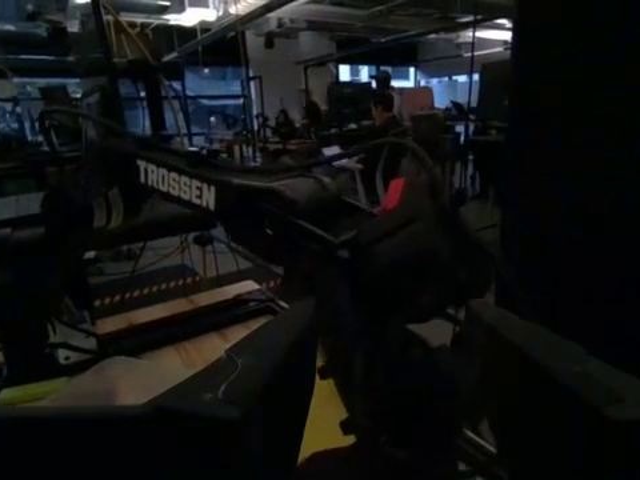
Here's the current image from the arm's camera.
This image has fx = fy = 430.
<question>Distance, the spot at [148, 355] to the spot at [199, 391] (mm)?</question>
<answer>696</answer>
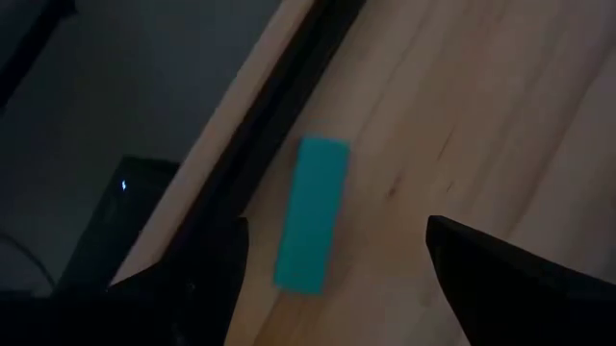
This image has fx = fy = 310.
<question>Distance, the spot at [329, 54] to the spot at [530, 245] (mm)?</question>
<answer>147</answer>
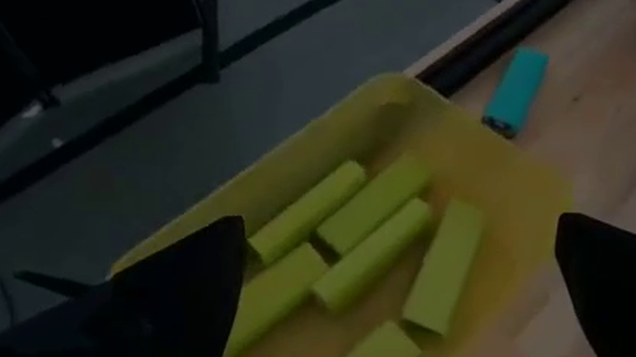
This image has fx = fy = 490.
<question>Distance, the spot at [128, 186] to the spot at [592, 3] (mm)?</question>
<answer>1264</answer>
